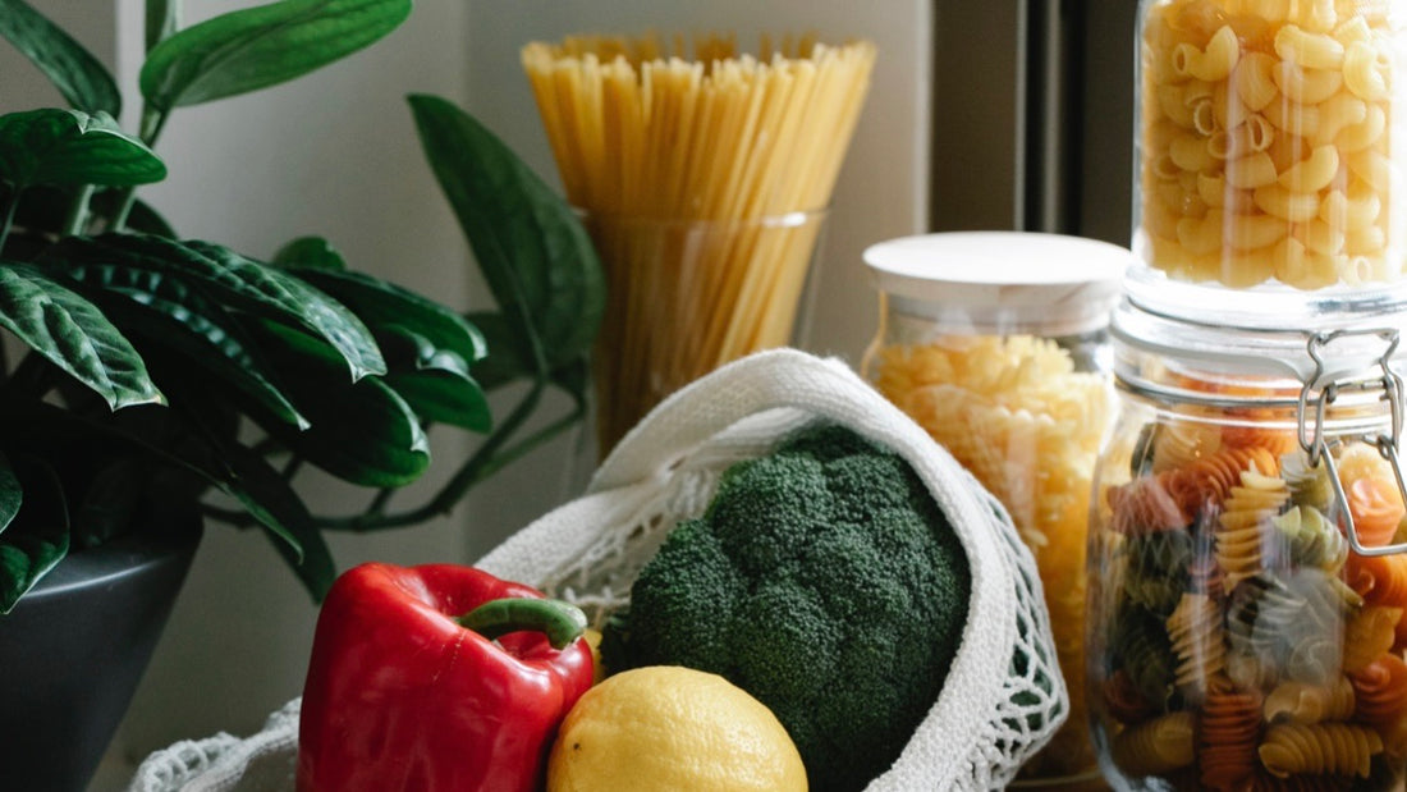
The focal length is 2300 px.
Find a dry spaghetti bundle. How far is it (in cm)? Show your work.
Location: (693, 193)
Endpoints: (606, 449), (722, 39)
Span in the image = √((722 - 606)² + (449 - 39)²) = 426 px
Physical span ≈ 16.6 cm
Distance = focal length · physical span / span in the image = 2300 · 16.6 / 426 = 89.6 cm
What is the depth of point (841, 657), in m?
0.73
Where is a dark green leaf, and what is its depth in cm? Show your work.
Location: (230, 287)
Endpoints: (65, 239), (375, 340)
Span in the image = √((375 - 65)² + (340 - 239)²) = 326 px
Physical span ≈ 10.1 cm
Distance = focal length · physical span / span in the image = 2300 · 10.1 / 326 = 71.3 cm
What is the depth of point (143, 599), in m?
0.73
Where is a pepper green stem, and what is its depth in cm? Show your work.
Location: (526, 619)
Endpoints: (455, 619), (586, 622)
Span in the image = √((586 - 455)² + (622 - 619)²) = 131 px
Physical span ≈ 4.0 cm
Distance = focal length · physical span / span in the image = 2300 · 4.0 / 131 = 70.2 cm
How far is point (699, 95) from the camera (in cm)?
86.3
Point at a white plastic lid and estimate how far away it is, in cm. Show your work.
Location: (1002, 279)
Endpoints: (870, 268), (1121, 284)
Span in the image = √((1121 - 870)² + (284 - 268)²) = 252 px
Physical span ≈ 8.7 cm
Distance = focal length · physical span / span in the image = 2300 · 8.7 / 252 = 79.4 cm
